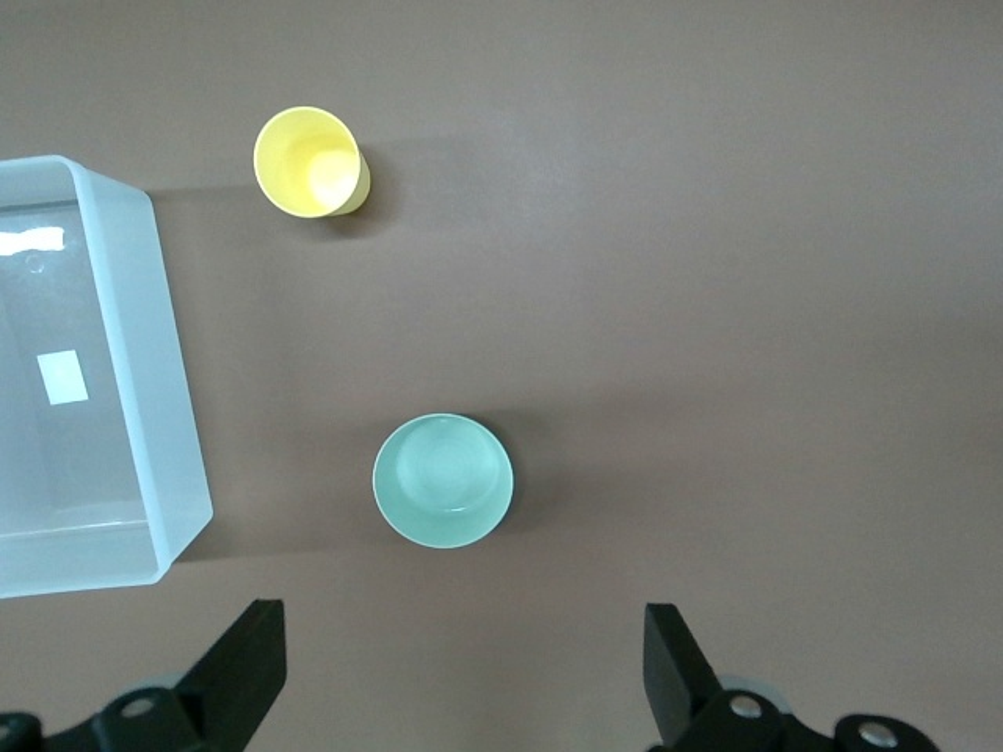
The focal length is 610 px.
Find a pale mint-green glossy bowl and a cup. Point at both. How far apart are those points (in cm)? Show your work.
Pale mint-green glossy bowl: pixel (444, 481), depth ≈ 56.5 cm
Cup: pixel (311, 171), depth ≈ 51.2 cm
Gap across the image ≈ 29.2 cm
Depth gap = 56.5 - 51.2 = 5.3 cm
Distance = √(gap across the image² + depth gap²) = √(29.2² + 5.3²) = 29.7 cm
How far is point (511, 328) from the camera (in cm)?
54.1
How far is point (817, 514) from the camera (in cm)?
57.3
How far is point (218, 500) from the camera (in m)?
0.575
